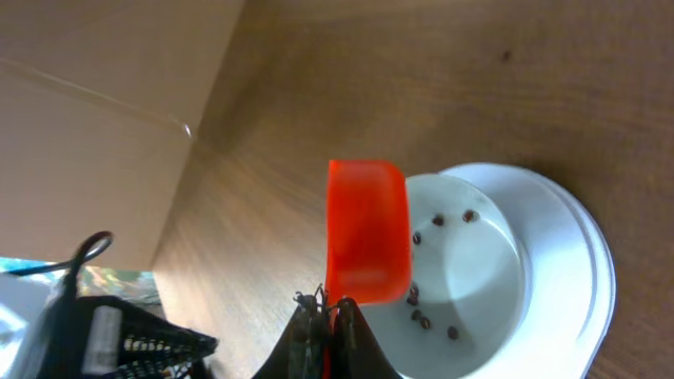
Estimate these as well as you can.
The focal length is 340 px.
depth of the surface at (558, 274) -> 18.9 centimeters
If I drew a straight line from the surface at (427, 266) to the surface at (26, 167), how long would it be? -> 89.9 centimeters
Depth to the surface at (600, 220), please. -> 21.3 centimeters
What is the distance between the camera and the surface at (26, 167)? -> 74.4 centimeters
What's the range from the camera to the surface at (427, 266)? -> 24.8 centimeters
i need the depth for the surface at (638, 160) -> 20.6 centimeters
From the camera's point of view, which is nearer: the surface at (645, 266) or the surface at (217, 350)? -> the surface at (645, 266)
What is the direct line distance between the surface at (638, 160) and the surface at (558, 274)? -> 9.1 centimeters
